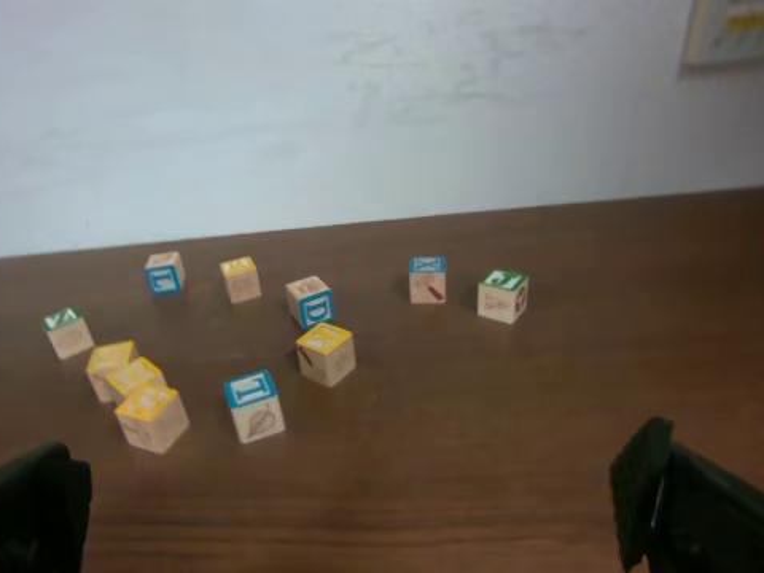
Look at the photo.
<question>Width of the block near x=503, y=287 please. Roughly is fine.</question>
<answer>Something like 4 centimeters.</answer>
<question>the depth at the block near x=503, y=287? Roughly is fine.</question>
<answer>Roughly 41 centimeters from the viewpoint.</answer>
